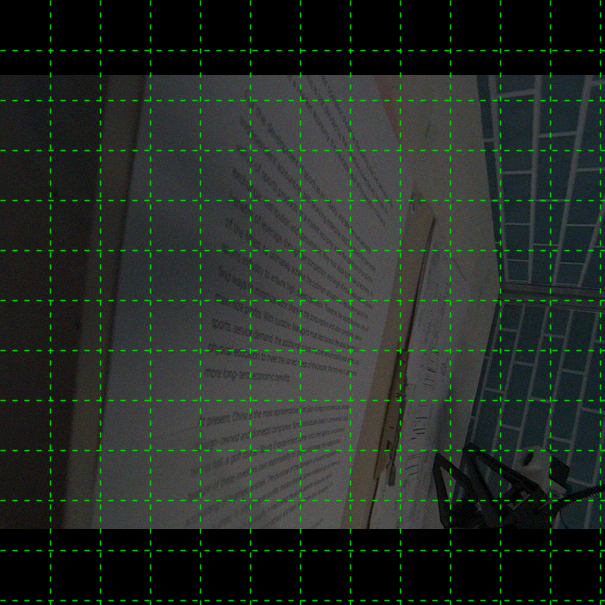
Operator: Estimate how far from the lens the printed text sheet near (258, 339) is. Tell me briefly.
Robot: 14.6 cm, roughly.
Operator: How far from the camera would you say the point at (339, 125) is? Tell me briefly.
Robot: 18.3 cm or so.
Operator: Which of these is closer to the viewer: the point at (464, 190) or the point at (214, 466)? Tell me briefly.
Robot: Pretty sure it's the point at (214, 466).
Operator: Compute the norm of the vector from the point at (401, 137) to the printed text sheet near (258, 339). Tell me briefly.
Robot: About 17.7 cm, straight-line.
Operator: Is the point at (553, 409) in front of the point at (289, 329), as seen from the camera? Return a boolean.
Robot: false
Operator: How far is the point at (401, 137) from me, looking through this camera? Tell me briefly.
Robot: It's about 26.0 cm away.
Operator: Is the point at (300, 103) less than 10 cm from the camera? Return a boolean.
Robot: false
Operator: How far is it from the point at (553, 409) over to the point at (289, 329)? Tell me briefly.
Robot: Approximately 79.9 cm.
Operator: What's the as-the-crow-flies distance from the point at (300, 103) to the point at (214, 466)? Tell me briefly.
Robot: Just about 13.0 cm.
